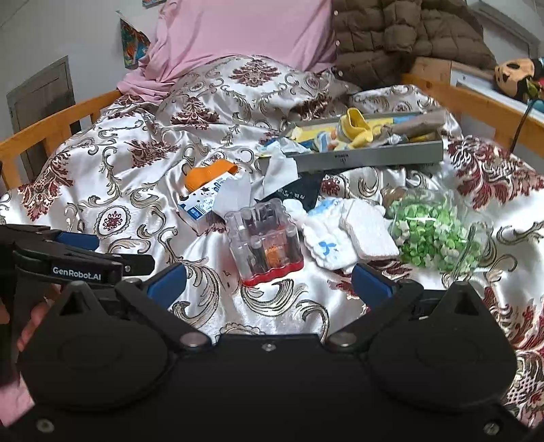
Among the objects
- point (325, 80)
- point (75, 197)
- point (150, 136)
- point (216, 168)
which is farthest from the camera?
point (325, 80)

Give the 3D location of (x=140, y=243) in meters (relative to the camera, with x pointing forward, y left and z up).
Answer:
(0.298, 0.174, -0.042)

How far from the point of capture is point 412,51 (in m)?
0.585

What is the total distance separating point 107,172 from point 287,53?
0.942 meters

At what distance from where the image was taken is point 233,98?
0.692 m

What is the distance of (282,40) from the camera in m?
0.955

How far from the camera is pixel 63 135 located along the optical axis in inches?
22.10

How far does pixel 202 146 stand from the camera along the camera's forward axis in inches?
22.43

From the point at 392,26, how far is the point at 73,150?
95.5 cm

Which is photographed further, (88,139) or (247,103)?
(247,103)

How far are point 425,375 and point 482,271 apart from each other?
0.891 ft

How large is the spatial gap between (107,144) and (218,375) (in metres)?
0.560

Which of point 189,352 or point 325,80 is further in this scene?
point 325,80

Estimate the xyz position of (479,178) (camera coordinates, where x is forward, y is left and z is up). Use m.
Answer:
(0.296, -0.323, 0.052)

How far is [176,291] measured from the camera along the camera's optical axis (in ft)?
0.364

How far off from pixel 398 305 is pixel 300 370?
43mm

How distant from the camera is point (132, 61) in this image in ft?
3.411

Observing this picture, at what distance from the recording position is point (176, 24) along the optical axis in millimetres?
838

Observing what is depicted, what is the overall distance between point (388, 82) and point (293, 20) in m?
0.550

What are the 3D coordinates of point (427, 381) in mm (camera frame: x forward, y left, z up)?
(37, -32, -36)

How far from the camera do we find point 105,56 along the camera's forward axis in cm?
104.4

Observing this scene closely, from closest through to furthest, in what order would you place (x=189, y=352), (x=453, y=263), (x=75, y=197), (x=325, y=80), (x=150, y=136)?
(x=189, y=352) → (x=453, y=263) → (x=75, y=197) → (x=150, y=136) → (x=325, y=80)
